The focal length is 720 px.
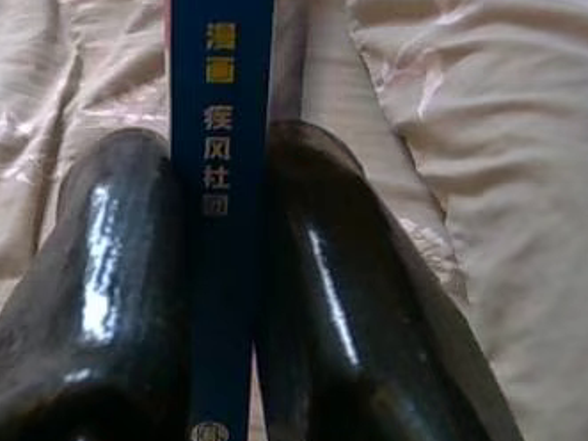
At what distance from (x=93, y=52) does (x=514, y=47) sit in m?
0.325

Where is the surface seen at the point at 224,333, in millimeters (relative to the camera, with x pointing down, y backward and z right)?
(14, -90, -9)

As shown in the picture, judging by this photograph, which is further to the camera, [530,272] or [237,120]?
[530,272]

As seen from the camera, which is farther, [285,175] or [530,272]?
[530,272]

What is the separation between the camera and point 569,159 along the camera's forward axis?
0.432m

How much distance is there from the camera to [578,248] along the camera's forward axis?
0.404 meters

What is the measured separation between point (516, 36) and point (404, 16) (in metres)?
0.093

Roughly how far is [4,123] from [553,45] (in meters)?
0.388

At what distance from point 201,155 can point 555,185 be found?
383mm

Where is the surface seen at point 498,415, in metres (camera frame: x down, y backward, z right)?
(0.019, -0.075, 0.020)

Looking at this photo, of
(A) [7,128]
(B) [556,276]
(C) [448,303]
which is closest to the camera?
(C) [448,303]

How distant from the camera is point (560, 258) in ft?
1.332

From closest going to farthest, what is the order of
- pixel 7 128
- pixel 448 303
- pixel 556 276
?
pixel 448 303 → pixel 556 276 → pixel 7 128

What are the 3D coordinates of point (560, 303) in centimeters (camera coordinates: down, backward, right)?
(4.3, -39.7, 13.8)

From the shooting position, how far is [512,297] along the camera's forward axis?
418 mm

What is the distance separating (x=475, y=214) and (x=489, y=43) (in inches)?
4.78

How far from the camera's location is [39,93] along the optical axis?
0.540m

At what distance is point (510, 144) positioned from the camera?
45.0 centimetres

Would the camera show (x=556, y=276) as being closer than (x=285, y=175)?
No

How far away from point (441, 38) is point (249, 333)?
460mm

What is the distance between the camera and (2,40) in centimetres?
57.1

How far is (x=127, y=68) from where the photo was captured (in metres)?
0.566

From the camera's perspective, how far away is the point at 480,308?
438 mm
